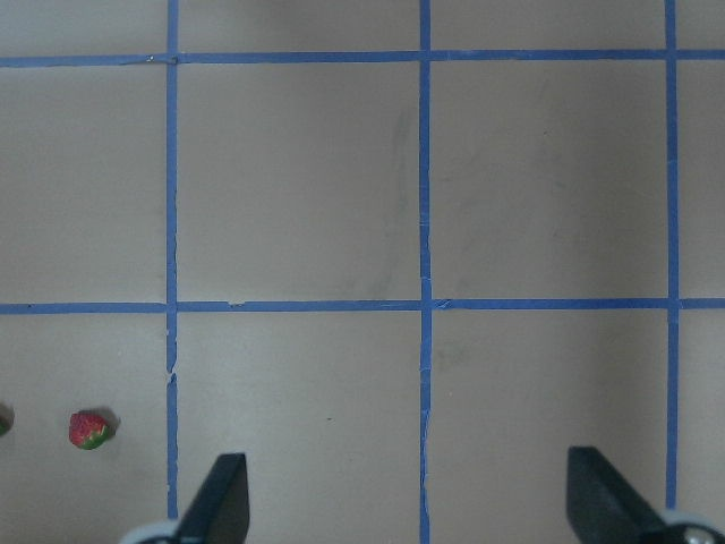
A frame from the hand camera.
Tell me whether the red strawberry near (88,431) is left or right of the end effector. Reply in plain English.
For alignment with the red strawberry near (88,431), the direction of travel is left.
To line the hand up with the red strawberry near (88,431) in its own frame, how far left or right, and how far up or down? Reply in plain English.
In the gripper frame, pointing the fingers straight at the red strawberry near (88,431) calls for a shift of 26.8 cm left and 12.0 cm down.
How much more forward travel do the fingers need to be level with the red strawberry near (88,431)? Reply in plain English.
Along where the gripper points, the separation between its tips and the red strawberry near (88,431) is 30.8 cm.
